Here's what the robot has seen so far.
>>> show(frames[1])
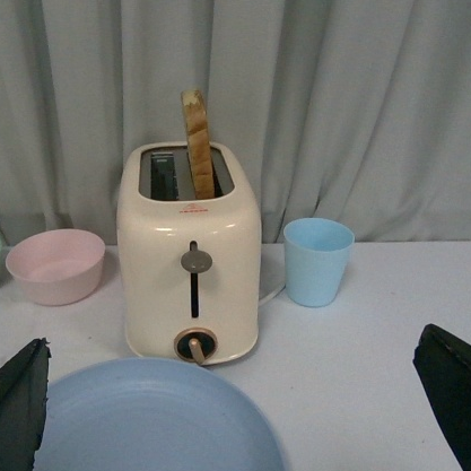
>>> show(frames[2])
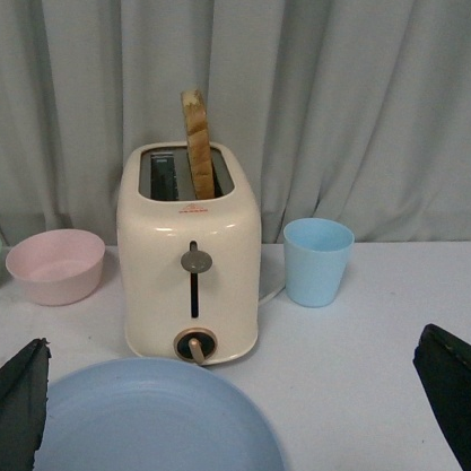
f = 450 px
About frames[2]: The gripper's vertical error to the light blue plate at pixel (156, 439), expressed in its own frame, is 0.254 metres down.
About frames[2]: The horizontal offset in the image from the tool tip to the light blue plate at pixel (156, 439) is 0.026 metres to the left.
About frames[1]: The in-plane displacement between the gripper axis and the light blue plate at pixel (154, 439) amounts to 0.028 metres to the left and 0.253 metres down.
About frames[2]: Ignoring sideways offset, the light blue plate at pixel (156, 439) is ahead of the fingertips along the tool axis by 0.159 metres.
